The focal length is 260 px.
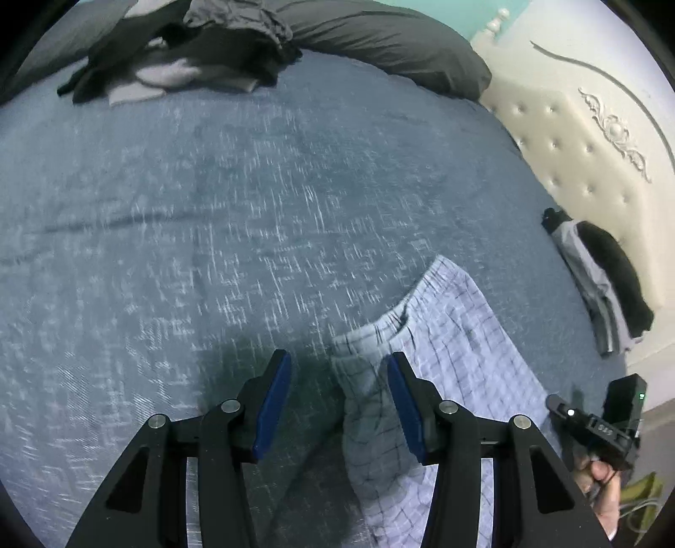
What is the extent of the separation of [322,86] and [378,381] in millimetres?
463

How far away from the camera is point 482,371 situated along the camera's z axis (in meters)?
0.200

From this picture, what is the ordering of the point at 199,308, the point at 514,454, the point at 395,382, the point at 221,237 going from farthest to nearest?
the point at 221,237
the point at 199,308
the point at 395,382
the point at 514,454

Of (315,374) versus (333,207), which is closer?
(315,374)

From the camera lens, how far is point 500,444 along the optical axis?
2.36 inches

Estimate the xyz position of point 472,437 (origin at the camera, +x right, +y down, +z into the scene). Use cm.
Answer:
(3.9, 4.4, 5.9)

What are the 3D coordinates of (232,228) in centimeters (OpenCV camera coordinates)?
(-7.6, -4.2, 17.2)

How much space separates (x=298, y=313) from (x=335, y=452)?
9.2cm

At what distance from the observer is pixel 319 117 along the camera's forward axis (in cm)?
29.5

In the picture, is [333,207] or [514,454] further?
[333,207]

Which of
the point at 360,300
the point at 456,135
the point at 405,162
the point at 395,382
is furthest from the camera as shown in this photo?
the point at 456,135

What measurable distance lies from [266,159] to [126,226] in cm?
14.1

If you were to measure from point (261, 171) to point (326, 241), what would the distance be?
0.091m

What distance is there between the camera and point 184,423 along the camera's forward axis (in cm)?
6.8

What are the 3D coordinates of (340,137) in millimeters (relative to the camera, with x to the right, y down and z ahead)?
(2, -187, 287)

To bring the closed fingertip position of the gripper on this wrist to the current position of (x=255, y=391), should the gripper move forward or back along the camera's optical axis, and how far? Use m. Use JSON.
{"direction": "back", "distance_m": 0.046}

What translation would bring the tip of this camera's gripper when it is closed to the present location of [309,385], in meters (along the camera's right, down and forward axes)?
(-0.018, 0.025, 0.018)

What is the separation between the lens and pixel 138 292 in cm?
12.4

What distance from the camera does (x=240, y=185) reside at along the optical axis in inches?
7.58

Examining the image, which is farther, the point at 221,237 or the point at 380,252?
the point at 380,252

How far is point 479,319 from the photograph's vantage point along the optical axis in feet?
0.710

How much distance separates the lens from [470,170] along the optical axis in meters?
0.410

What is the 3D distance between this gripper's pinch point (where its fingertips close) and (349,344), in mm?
30

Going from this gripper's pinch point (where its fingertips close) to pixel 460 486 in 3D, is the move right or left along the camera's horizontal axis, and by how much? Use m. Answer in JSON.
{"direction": "right", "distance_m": 0.029}

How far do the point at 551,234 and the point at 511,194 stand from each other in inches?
5.84

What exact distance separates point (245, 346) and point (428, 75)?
87.8 centimetres

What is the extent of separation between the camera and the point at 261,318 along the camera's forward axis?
6.06 inches
